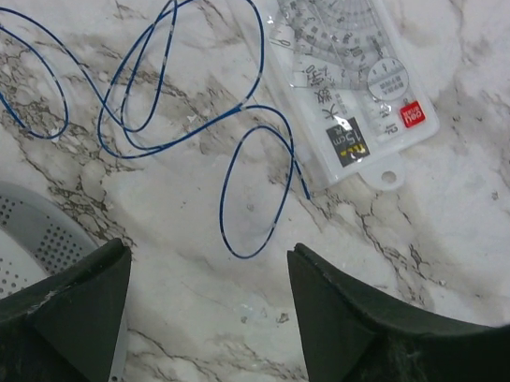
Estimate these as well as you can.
sideways move needed to align with the perforated disc at pixel (x=35, y=222)?
0.114m to the left

From where this photo was taken, how far away is the perforated disc at pixel (x=35, y=222)?
0.234m

